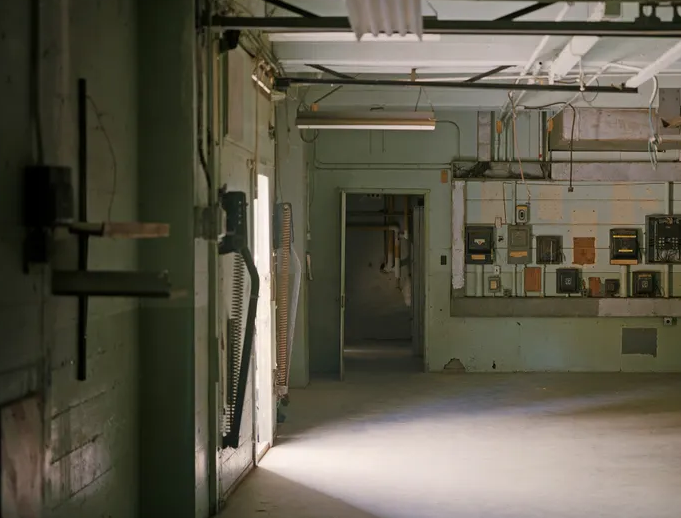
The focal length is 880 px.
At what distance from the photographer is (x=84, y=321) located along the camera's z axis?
3348 millimetres

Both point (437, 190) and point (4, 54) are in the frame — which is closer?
point (4, 54)

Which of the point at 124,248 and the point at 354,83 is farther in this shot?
the point at 354,83

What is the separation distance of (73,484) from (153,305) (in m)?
1.11

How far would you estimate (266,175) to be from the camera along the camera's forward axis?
664 cm

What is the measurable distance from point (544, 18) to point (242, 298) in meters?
2.84

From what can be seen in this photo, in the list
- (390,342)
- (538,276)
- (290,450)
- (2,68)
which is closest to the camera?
(2,68)

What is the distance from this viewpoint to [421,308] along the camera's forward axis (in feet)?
36.2

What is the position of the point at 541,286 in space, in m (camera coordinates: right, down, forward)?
(2.30, 0.31, 9.97)

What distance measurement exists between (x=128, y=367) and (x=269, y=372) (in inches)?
88.2

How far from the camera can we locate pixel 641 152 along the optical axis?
9928mm

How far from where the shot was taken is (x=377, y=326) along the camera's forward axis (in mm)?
13962

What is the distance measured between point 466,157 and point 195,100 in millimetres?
6050

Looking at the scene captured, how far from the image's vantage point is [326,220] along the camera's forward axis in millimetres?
10183

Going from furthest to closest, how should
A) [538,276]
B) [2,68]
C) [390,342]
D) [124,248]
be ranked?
[390,342]
[538,276]
[124,248]
[2,68]

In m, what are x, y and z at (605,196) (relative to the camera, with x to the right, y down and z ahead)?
(3.05, -0.72, 9.96)

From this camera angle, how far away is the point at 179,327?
14.4 ft

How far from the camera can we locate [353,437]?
6.75 meters

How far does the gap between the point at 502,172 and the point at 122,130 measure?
21.4 feet

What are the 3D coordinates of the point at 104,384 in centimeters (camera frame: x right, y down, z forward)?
(-101, 54, 389)

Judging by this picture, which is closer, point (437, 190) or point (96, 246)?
point (96, 246)

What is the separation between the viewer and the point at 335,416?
25.0 feet

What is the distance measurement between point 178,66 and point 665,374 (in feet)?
24.2
